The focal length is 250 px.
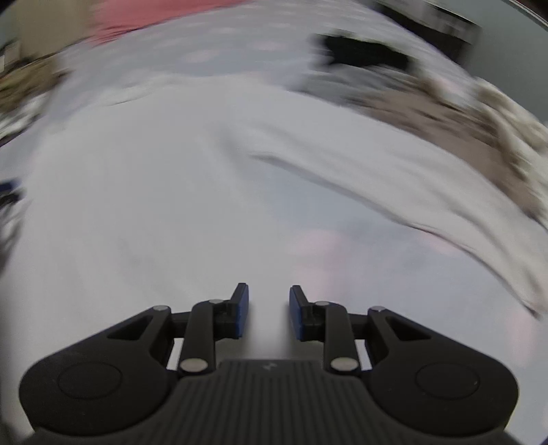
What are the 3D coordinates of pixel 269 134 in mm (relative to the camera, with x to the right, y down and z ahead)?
(-6, -123, 306)

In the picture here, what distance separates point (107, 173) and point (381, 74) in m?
0.454

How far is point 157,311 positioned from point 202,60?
552 mm

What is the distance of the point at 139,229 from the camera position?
9.61 inches

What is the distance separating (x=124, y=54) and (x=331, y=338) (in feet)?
2.872

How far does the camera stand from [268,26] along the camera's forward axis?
56.2 centimetres

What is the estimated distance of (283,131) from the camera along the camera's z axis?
1.024 feet

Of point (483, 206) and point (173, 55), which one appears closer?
point (483, 206)

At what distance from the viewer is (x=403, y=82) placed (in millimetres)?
345

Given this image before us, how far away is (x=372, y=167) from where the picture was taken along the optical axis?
0.926 ft

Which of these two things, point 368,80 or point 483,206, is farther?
point 368,80

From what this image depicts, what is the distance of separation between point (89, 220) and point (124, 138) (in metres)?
0.146

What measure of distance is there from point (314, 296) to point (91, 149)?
15.35 inches

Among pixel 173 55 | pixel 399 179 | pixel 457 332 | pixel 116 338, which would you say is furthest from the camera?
pixel 173 55

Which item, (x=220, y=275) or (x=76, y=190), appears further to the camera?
(x=76, y=190)

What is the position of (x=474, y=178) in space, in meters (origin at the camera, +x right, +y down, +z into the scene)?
(0.256, -0.068, 0.248)

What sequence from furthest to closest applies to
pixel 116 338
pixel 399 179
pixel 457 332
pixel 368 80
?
pixel 368 80
pixel 399 179
pixel 457 332
pixel 116 338

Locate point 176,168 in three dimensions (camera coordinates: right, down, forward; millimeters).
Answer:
(-117, -77, 283)

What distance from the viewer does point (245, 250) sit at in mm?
232

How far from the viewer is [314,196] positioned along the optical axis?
0.860ft

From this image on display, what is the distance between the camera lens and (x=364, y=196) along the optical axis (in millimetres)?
263

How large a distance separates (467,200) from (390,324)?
9.85 inches

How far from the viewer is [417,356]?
57 millimetres
